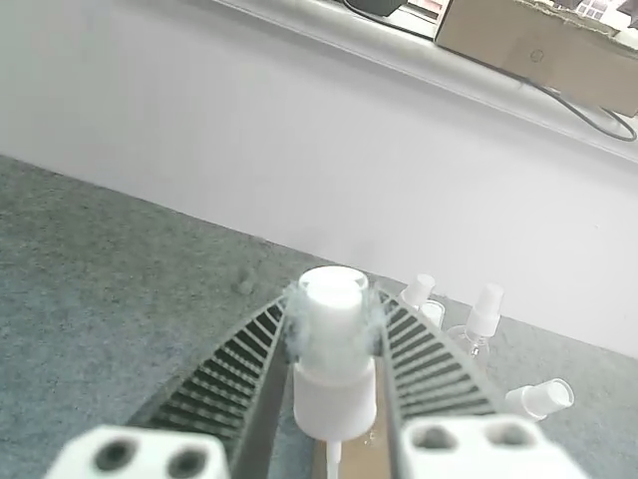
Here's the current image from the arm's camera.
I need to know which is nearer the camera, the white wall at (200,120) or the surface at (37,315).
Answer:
the surface at (37,315)
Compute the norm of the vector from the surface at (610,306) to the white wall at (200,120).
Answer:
~0.526 m
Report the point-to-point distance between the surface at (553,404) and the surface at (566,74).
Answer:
~0.253 m
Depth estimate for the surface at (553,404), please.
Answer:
~0.282 m
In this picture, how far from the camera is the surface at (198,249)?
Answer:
~0.486 m
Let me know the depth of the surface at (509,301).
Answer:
~0.559 m
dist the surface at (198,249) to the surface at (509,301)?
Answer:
~0.379 m
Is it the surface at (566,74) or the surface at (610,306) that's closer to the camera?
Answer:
the surface at (566,74)
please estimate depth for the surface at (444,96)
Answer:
~0.423 m
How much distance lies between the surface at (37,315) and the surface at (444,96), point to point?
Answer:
~0.400 m
